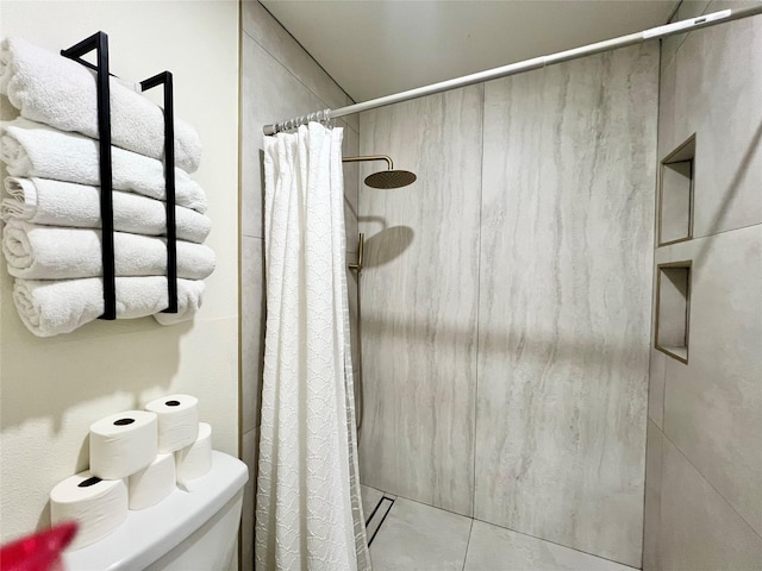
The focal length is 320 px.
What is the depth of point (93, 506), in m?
0.58
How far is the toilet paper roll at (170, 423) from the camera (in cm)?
72.9
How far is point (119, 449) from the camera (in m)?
0.63
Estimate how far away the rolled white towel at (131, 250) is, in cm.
56.1
